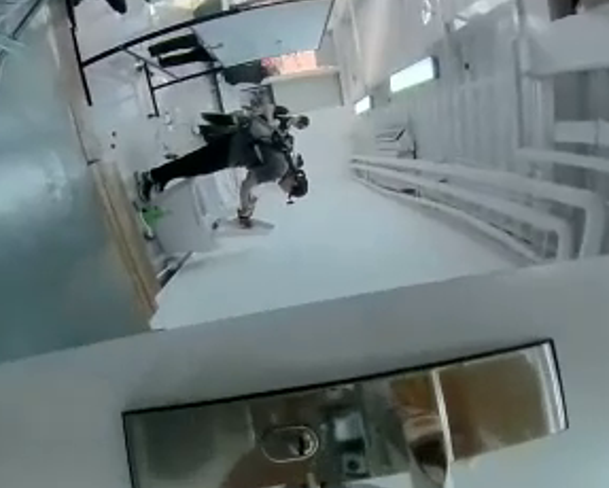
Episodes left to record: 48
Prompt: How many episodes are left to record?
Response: 48 episodes

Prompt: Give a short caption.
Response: Person in a bright workspace, seen sideways

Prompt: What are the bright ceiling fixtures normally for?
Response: Lighting the room

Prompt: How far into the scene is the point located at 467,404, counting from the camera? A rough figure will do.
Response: 7 in

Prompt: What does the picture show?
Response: A sideways view of a bright indoor workspace with a person leaning forward, pale pipes and ceiling lights, and a dark-edged rectangular panel in the foreground.

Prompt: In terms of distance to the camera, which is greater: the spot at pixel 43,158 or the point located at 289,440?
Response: the spot at pixel 43,158

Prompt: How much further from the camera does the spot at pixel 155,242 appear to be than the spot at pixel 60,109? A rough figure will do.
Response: 52 in

